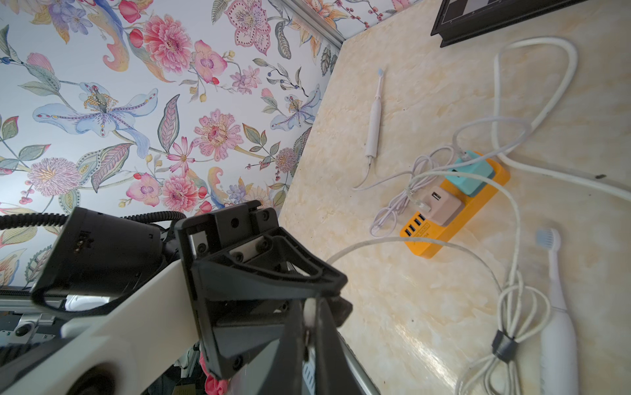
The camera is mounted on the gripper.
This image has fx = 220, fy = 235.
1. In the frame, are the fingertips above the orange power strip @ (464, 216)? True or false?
False
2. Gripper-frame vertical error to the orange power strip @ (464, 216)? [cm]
Down 7.8 cm
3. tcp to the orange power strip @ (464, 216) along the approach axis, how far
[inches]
7.7 in
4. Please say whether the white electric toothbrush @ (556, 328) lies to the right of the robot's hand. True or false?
True
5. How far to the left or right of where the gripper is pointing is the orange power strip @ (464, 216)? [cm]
Right 21.3 cm
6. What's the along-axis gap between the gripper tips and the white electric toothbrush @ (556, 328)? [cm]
7.4 cm
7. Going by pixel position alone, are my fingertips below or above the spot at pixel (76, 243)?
Below
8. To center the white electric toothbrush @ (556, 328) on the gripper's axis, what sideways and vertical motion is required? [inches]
Right 9.4 in; down 4.7 in
